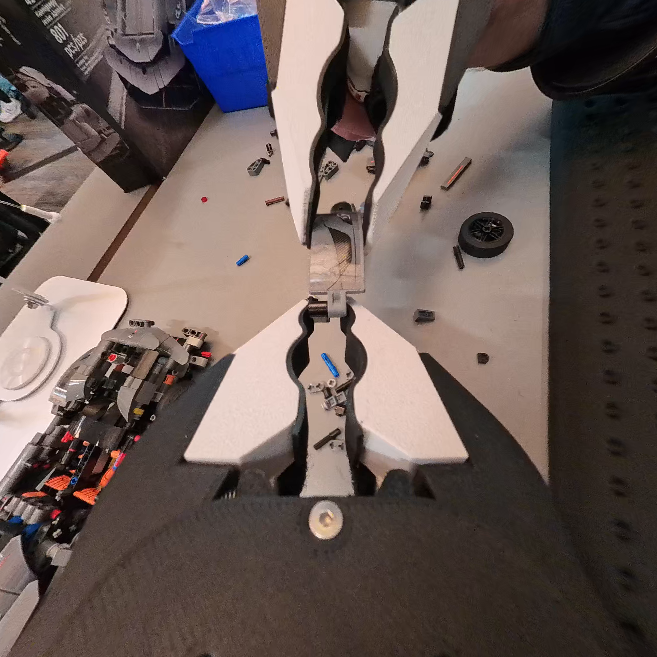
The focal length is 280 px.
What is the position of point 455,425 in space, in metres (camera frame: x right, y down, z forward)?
(0.033, 0.025, 0.070)

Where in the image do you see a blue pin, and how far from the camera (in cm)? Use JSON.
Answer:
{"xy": [330, 364], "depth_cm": 23.7}

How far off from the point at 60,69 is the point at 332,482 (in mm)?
498

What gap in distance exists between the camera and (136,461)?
0.204ft

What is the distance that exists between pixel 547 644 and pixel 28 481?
33.7cm

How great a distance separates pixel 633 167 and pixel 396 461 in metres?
0.338

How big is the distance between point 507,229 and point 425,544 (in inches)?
10.68

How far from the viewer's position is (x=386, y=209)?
126mm

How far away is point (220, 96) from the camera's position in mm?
435

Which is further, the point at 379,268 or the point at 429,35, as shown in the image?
the point at 379,268

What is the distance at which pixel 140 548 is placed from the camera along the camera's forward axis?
1.80 inches

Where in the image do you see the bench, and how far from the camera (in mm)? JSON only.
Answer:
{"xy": [178, 220], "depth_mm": 373}

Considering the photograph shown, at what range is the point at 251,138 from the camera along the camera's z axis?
0.414 meters

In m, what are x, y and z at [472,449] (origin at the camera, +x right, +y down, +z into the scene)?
(0.034, 0.028, 0.065)

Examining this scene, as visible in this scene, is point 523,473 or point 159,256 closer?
point 523,473

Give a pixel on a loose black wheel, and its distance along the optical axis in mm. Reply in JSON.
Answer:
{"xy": [485, 234], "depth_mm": 247}

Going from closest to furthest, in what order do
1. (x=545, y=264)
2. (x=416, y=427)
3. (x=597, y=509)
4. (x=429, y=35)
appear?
1. (x=416, y=427)
2. (x=429, y=35)
3. (x=597, y=509)
4. (x=545, y=264)

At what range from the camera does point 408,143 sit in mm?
117

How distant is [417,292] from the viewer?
0.253 metres

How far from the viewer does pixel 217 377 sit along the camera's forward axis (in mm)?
84
